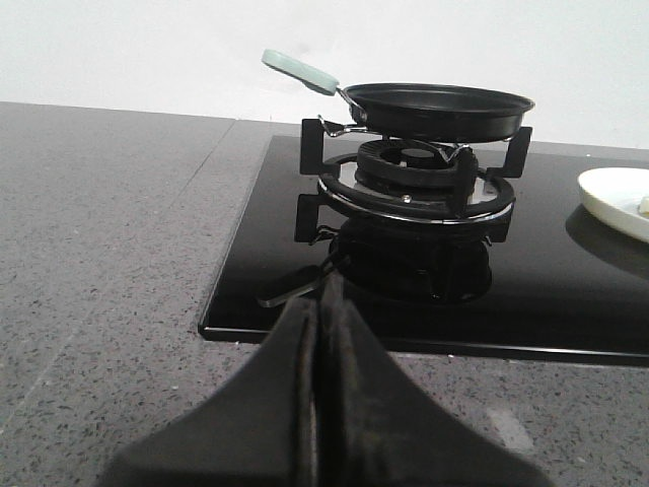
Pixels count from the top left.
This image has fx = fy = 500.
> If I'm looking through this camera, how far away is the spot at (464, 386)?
23.1 cm
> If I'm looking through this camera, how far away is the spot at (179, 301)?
27.7 cm
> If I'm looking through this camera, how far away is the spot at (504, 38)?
68.0 cm
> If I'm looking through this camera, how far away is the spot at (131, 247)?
33.4 cm
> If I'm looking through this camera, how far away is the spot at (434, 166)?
41.8 cm
